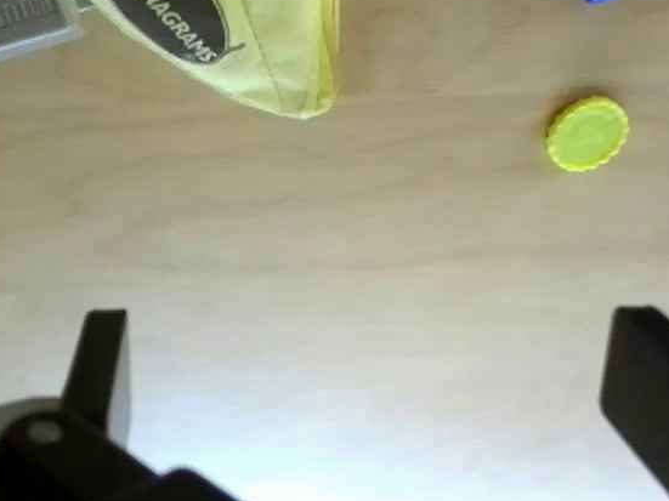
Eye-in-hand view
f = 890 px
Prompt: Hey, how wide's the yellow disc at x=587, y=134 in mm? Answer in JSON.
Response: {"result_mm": 34}

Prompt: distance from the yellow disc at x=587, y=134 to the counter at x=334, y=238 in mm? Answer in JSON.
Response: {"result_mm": 108}

